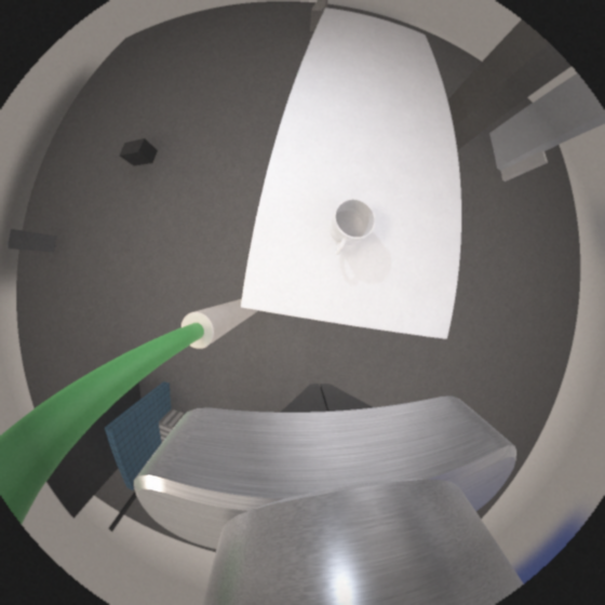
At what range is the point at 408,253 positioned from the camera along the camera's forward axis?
1.666 feet

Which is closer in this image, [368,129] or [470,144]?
[368,129]

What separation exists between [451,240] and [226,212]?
1.362 meters

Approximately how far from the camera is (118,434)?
79.4 cm

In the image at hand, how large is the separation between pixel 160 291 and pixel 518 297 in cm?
323.6

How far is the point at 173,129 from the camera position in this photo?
130.1 centimetres

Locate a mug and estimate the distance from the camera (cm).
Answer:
(351, 223), 49.5 cm

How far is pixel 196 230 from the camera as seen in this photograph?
1.392 metres

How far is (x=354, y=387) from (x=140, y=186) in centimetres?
235.4

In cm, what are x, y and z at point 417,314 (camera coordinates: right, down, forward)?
(29.6, 3.2, 52.1)

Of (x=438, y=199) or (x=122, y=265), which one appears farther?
(x=122, y=265)

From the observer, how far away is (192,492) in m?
0.035

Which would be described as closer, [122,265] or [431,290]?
[431,290]

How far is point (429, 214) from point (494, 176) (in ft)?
6.944

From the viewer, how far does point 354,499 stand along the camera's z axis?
0.088ft

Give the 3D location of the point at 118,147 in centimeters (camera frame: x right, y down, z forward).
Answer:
(-183.5, -154.5, 128.1)

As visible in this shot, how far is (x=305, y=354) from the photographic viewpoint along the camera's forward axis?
4.856ft

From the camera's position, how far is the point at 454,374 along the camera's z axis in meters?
1.535
